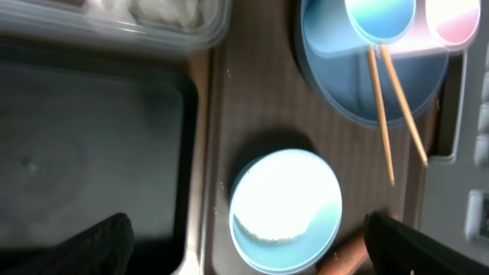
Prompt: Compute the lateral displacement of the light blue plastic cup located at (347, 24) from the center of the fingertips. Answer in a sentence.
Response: With respect to the gripper tips, the lateral displacement of the light blue plastic cup located at (347, 24) is 8.5 centimeters right.

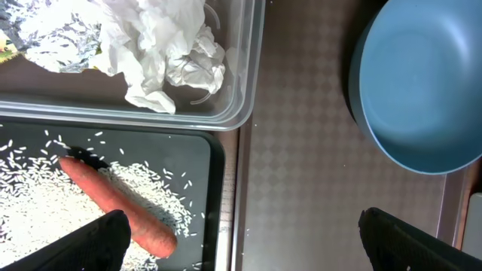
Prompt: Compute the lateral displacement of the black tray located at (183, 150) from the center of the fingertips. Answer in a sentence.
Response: With respect to the gripper tips, the lateral displacement of the black tray located at (183, 150) is 6.0 centimeters left.

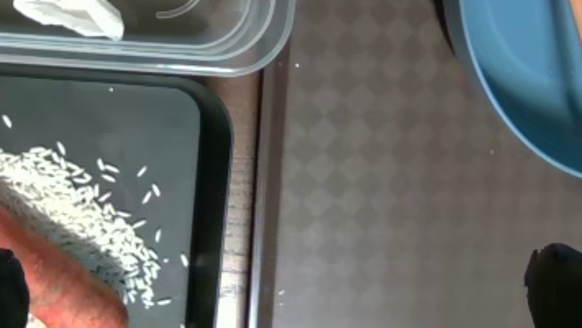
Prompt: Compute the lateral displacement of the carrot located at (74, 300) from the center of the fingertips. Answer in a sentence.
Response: With respect to the gripper tips, the lateral displacement of the carrot located at (74, 300) is 8.4 centimeters left.

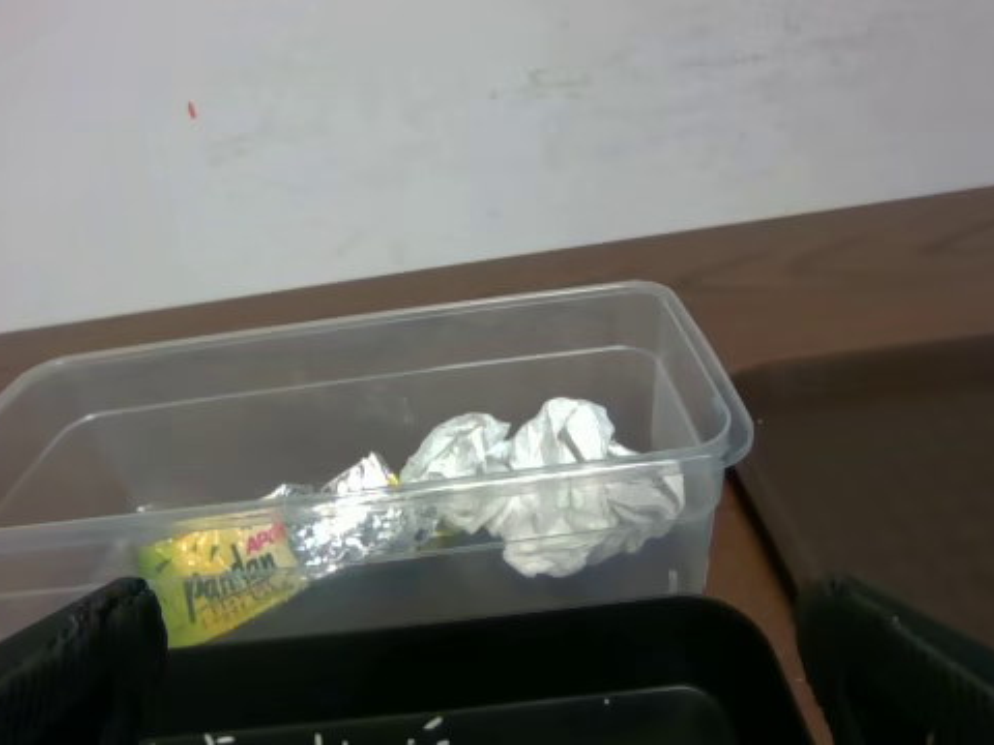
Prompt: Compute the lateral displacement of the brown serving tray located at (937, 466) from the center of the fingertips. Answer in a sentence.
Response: With respect to the gripper tips, the lateral displacement of the brown serving tray located at (937, 466) is 22.5 centimeters right.

